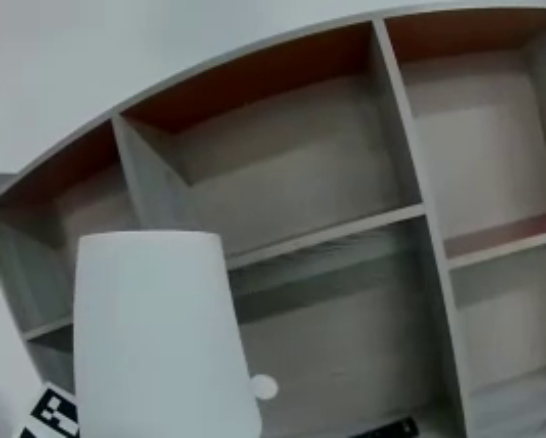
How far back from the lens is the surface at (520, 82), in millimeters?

374 millimeters, roughly.

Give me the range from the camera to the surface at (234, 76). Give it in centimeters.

Around 38.2 centimeters.

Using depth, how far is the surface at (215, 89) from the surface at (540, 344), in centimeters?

I'd say 63.3 centimeters.

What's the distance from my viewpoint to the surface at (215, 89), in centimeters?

It's about 40.1 centimeters away.

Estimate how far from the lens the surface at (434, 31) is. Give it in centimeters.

Somewhere near 33.4 centimeters.

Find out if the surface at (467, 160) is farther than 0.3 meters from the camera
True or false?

true

